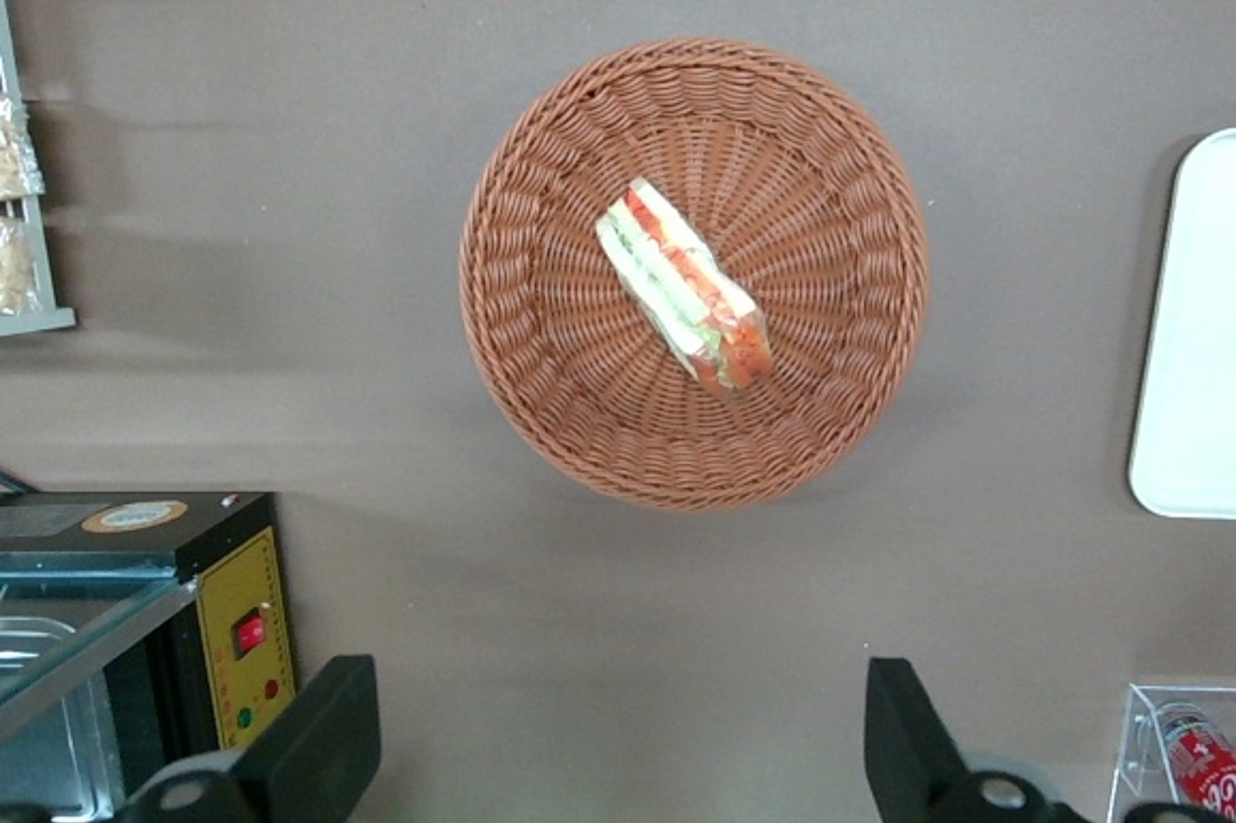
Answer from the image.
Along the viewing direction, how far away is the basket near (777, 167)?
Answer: 21.5 inches.
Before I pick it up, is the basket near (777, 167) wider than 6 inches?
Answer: Yes
